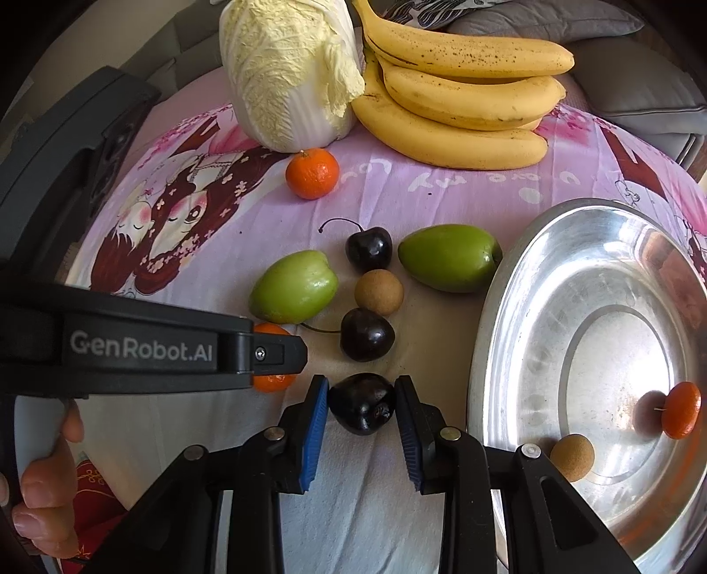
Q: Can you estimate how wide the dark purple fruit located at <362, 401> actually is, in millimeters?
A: 29 millimeters
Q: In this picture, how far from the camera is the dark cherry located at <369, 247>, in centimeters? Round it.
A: 15 centimeters
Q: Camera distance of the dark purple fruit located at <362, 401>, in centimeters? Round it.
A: 11 centimeters
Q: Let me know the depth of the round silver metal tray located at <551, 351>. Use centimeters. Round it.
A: 12 centimeters
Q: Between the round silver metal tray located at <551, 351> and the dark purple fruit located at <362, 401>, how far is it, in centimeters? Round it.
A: 11 centimeters
